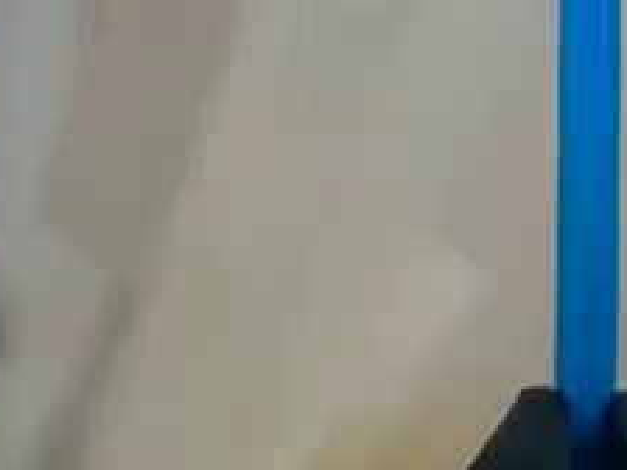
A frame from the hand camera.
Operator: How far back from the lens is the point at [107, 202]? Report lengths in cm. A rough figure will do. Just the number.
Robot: 31
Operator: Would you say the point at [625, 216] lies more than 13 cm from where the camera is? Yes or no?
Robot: Yes.
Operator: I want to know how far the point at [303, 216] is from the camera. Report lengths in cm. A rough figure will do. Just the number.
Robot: 27
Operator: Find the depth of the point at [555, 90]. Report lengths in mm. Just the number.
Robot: 223
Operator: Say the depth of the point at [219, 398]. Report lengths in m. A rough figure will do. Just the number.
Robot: 0.31
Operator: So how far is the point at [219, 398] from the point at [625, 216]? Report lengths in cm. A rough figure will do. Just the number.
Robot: 15
